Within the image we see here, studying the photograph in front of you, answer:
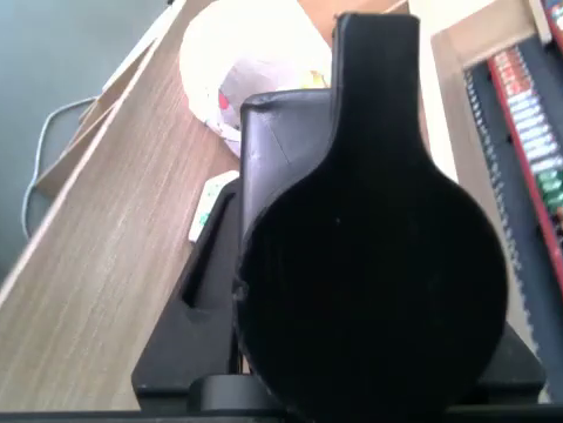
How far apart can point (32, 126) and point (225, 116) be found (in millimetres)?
807

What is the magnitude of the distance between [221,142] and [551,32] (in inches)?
30.02

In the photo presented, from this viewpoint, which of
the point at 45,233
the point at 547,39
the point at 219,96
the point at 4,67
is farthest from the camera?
the point at 4,67

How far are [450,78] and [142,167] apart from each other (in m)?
0.593

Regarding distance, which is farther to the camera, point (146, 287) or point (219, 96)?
point (219, 96)

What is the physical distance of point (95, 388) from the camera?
33.0 cm

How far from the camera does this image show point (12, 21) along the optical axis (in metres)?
1.122

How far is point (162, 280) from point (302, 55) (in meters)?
0.378

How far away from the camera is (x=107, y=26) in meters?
1.409

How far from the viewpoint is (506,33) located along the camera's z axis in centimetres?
84.8

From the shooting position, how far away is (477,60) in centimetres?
89.9

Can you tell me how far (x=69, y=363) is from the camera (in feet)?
1.051

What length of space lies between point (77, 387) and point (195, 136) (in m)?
0.331

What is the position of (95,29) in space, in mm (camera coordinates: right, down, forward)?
(-668, -652, 1358)

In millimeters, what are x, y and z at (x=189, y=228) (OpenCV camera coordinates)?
(-112, 20, 466)

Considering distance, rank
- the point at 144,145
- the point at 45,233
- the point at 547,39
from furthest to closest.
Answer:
the point at 547,39
the point at 144,145
the point at 45,233

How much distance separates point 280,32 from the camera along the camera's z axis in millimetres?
562

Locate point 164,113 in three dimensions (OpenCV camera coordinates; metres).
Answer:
(-0.152, -0.128, 0.498)

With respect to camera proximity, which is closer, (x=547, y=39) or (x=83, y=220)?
(x=83, y=220)

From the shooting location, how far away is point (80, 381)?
322 millimetres

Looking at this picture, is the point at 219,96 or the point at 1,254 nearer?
the point at 219,96

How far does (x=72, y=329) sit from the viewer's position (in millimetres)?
330

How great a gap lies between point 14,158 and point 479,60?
119.9 centimetres
